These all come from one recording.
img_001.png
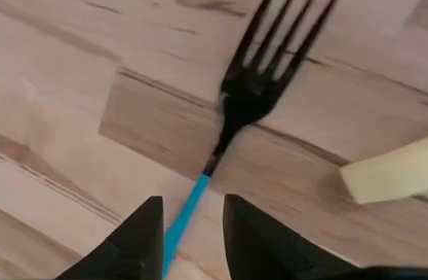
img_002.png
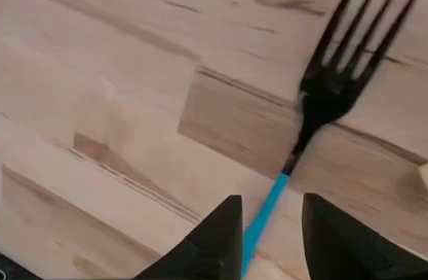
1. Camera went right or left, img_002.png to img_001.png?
right
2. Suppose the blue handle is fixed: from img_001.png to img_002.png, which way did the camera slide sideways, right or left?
left
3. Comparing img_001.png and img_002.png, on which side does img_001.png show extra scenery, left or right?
right
